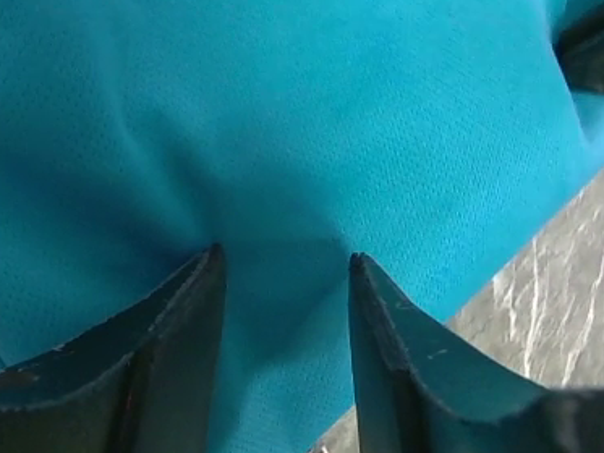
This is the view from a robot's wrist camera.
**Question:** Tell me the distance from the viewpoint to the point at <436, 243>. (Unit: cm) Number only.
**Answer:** 18.6

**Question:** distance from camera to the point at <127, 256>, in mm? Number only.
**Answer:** 141

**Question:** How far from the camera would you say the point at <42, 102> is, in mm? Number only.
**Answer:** 124

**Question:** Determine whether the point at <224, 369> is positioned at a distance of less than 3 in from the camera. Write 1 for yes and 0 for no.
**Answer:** 0

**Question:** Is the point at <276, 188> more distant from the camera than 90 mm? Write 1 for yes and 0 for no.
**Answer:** 1

